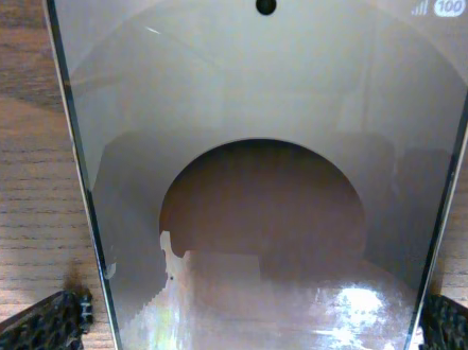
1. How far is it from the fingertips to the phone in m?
0.056 metres.
